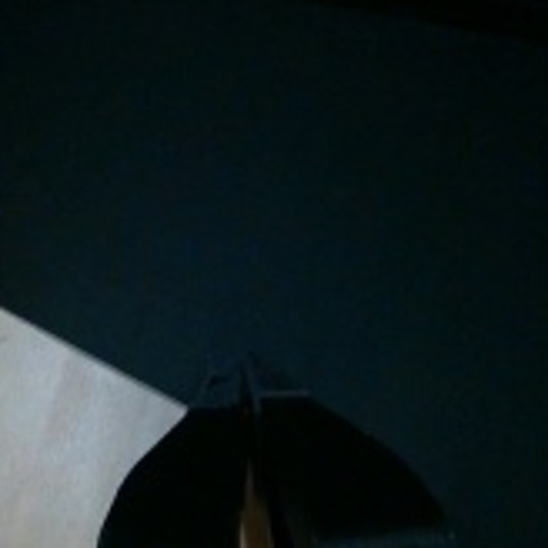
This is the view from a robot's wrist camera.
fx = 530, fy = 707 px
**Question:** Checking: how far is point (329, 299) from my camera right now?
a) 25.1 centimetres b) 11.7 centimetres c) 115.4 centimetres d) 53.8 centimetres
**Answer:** a) 25.1 centimetres

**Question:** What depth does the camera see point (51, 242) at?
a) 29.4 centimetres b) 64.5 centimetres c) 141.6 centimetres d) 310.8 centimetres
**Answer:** a) 29.4 centimetres

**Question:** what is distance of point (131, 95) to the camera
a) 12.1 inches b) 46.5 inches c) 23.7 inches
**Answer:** a) 12.1 inches

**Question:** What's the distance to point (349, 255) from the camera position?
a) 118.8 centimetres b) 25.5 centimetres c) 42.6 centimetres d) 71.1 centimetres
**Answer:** b) 25.5 centimetres

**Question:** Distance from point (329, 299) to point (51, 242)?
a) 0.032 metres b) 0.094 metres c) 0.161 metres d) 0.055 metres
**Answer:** c) 0.161 metres

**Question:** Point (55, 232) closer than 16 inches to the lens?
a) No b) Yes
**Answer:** b) Yes

